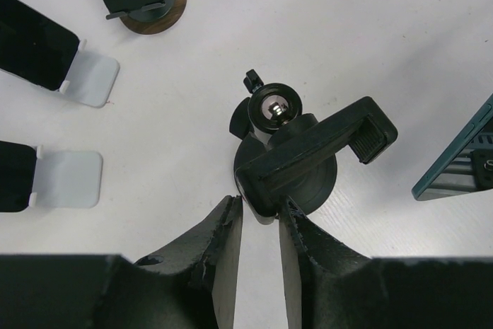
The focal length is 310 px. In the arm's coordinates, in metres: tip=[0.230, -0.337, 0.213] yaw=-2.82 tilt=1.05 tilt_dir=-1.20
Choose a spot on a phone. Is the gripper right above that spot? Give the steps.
Phone: at (12, 38)
Going straight down, the gripper lands at: (259, 199)
Offset right in the picture ≈ -0.256 m
Offset up in the picture ≈ 0.163 m
Picture right, in the arm's axes = (cos(yaw), sin(yaw)) = (cos(-2.82), sin(-2.82)) = (-0.949, -0.316)
Picture up, in the arm's axes = (-sin(yaw), cos(yaw)) = (0.316, -0.949)
Move = offset right × picture right + offset up × picture up = -0.256 × (-0.949, -0.316) + 0.163 × (0.316, -0.949) = (0.294, -0.074) m
Target = tip + move = (0.230, -0.337) + (0.294, -0.074) = (0.524, -0.411) m
Length of the move = √(0.294² + (-0.074)²) = 0.303 m
Lined up (within 0.02 m)? 0.303 ≥ 0.02, so no
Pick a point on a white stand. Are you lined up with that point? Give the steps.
White stand: at (66, 187)
Going straight down, the gripper lands at: (259, 199)
Offset right in the picture ≈ -0.256 m
Offset up in the picture ≈ 0.024 m
Picture right, in the arm's axes = (cos(yaw), sin(yaw)) = (cos(-2.82), sin(-2.82)) = (-0.949, -0.316)
Picture up, in the arm's axes = (-sin(yaw), cos(yaw)) = (0.316, -0.949)
Move = offset right × picture right + offset up × picture up = -0.256 × (-0.949, -0.316) + 0.024 × (0.316, -0.949) = (0.251, 0.058) m
Target = tip + move = (0.230, -0.337) + (0.251, 0.058) = (0.481, -0.279) m
Length of the move = √(0.251² + 0.058²) = 0.258 m
Lined up (within 0.02 m)? 0.258 ≥ 0.02, so no
